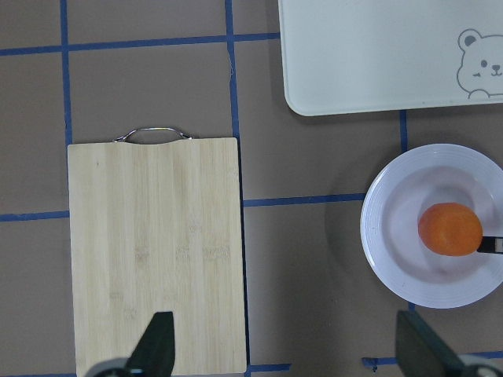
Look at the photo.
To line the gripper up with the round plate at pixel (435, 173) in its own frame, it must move 1.6 in up.
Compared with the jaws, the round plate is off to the right.
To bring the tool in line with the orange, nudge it right.
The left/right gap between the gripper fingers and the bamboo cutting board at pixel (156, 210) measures 6.1 in left.
